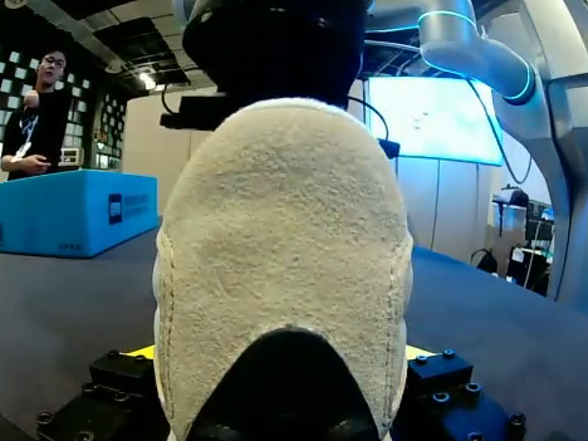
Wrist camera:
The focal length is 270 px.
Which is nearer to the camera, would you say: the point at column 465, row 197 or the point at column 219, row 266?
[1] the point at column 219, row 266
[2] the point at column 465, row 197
1
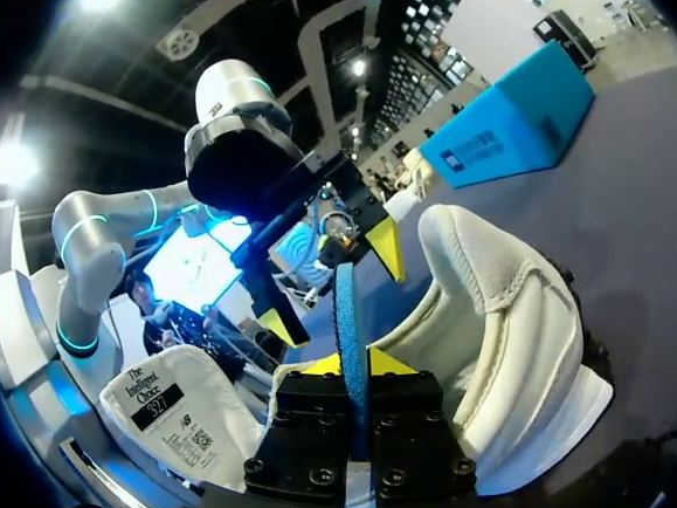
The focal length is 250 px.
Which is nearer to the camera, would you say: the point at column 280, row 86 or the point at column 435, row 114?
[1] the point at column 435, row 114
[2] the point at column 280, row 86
2
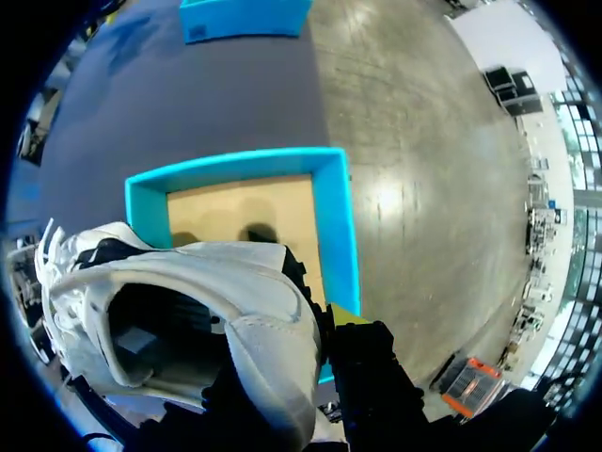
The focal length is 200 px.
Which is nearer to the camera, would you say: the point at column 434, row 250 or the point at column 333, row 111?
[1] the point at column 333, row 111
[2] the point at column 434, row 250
1
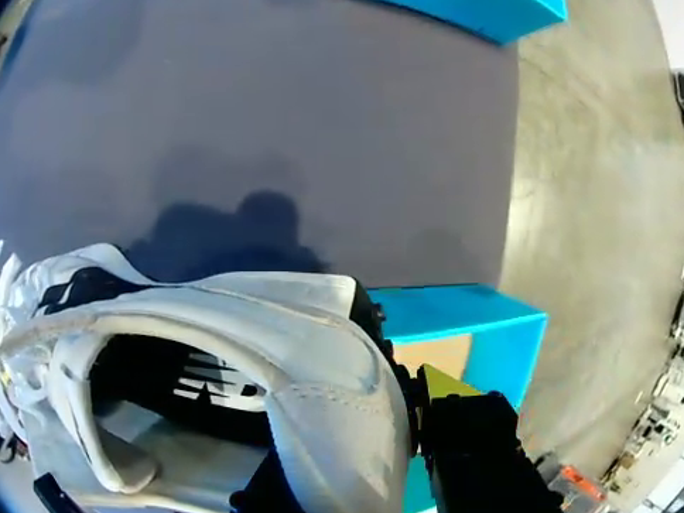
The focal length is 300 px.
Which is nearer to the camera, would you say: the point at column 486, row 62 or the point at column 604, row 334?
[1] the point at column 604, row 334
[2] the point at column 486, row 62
2
